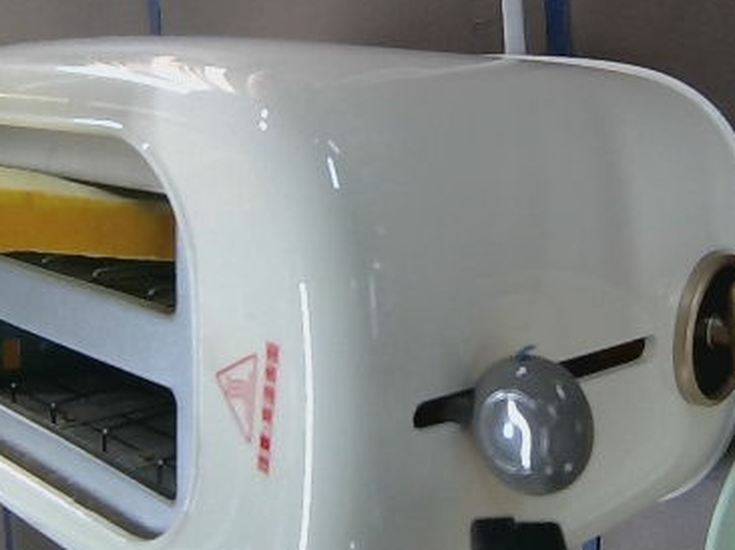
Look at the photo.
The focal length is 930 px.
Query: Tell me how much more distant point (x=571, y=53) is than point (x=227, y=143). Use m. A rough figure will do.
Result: ~0.13 metres
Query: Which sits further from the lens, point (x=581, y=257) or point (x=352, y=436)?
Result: point (x=581, y=257)
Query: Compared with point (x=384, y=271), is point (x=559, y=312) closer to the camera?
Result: no
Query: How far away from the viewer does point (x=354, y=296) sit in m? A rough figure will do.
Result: ~0.16 metres
